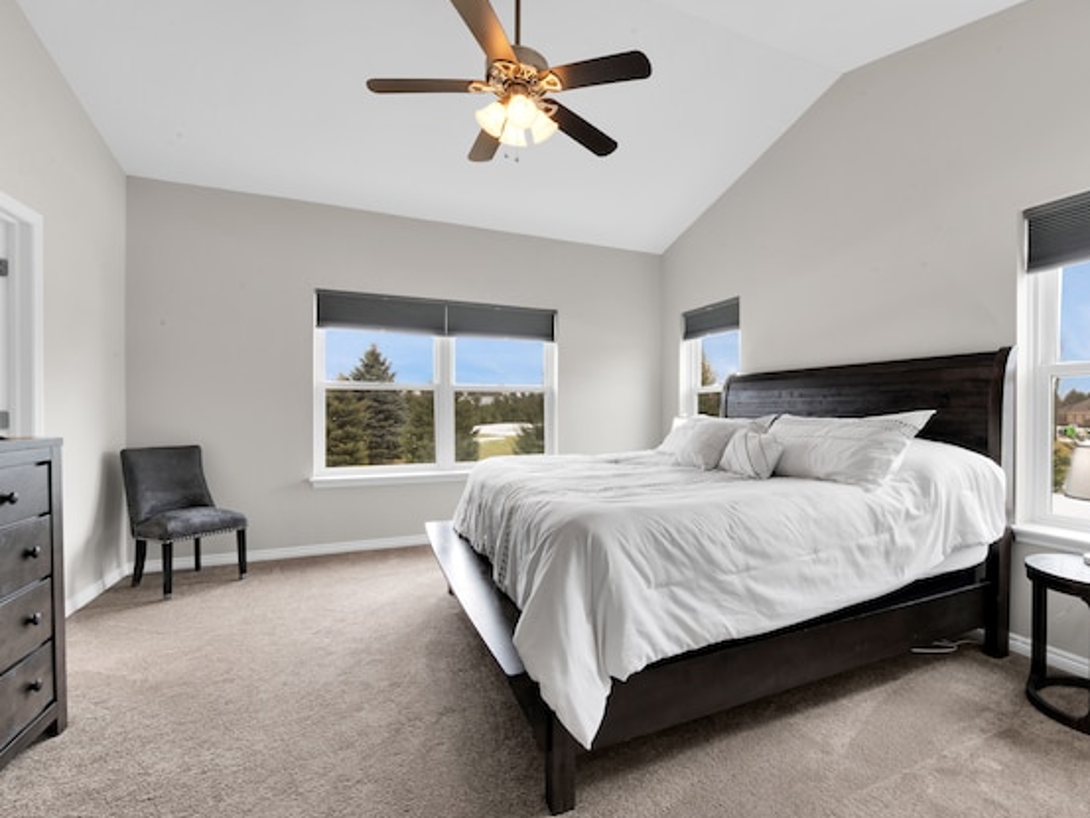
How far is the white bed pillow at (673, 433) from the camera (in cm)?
358.8
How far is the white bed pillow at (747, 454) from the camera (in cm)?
277.0
